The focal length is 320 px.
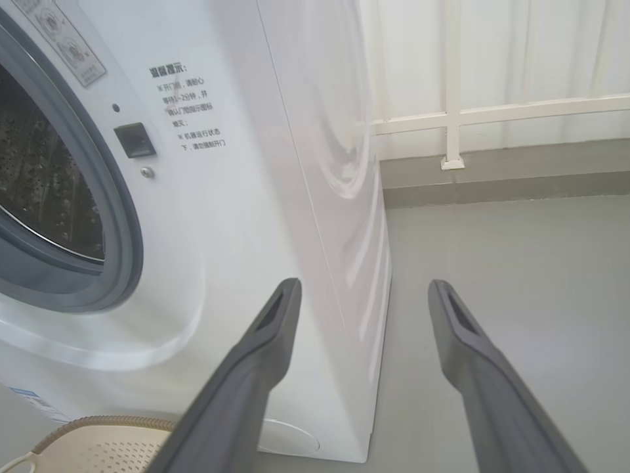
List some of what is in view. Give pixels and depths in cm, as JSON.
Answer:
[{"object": "black latch", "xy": [135, 139], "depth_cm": 24.0}, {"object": "white railing", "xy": [526, 108], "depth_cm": 92.5}, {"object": "blue label", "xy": [35, 401], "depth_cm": 55.9}, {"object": "washer", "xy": [251, 198], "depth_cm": 21.8}]

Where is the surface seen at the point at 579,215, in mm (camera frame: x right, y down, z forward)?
(720, -62, 793)

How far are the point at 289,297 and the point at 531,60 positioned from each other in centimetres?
114.9

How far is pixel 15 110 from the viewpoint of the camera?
0.573 metres

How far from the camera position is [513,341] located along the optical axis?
530mm

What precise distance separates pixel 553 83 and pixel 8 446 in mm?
1592

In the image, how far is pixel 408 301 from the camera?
685 millimetres

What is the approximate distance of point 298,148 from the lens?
254 mm

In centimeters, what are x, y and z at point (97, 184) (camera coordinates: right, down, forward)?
(-16.6, -3.9, 26.9)

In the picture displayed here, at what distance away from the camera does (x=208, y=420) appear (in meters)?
0.061

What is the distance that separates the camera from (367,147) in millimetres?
534

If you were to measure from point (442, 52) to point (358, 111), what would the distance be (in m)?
0.701

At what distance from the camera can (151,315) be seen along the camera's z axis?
355mm

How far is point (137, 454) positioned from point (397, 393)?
0.402m

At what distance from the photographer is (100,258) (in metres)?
0.466

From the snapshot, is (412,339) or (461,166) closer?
(412,339)

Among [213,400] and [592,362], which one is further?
[592,362]
